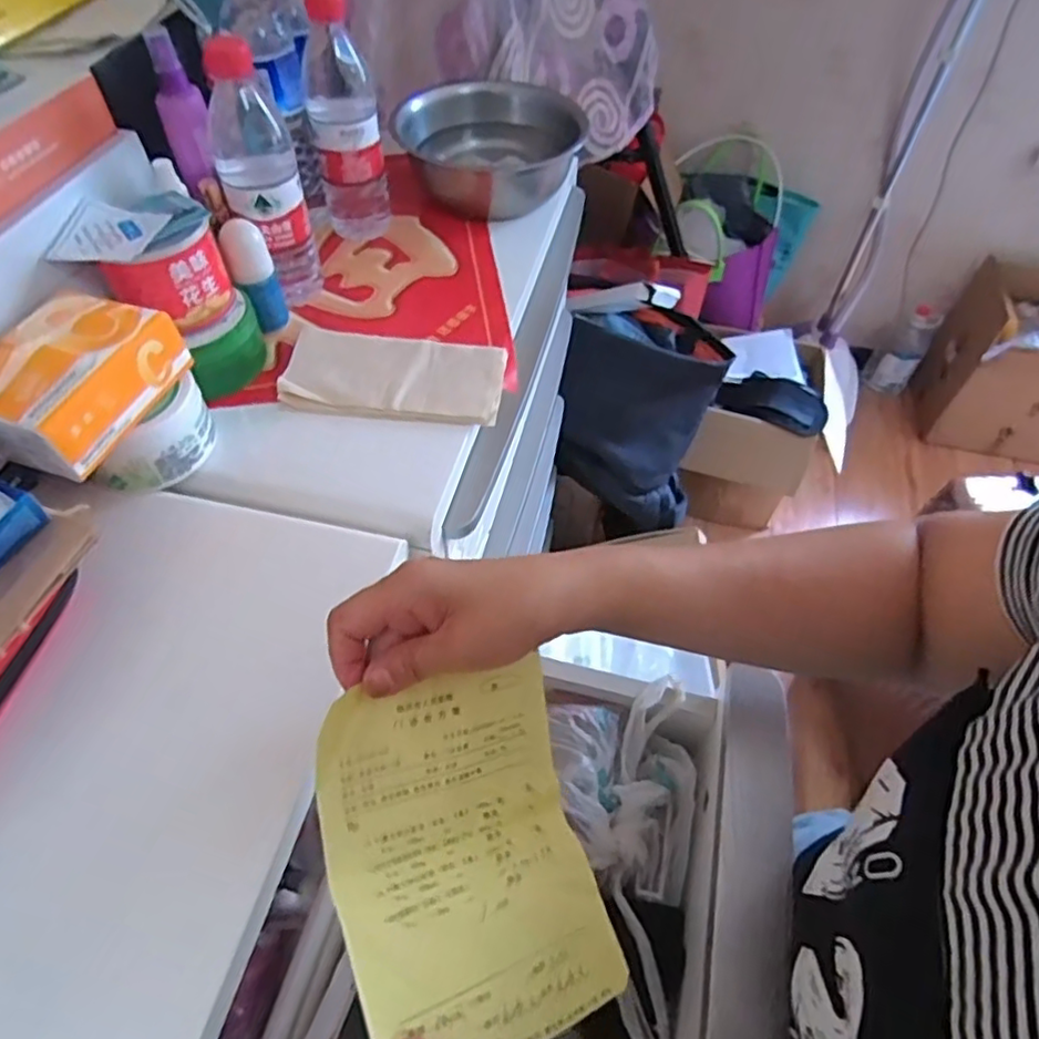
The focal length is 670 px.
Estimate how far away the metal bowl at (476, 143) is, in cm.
73.3
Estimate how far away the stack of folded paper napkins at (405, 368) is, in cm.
56.7
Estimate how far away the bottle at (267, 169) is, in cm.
55.6
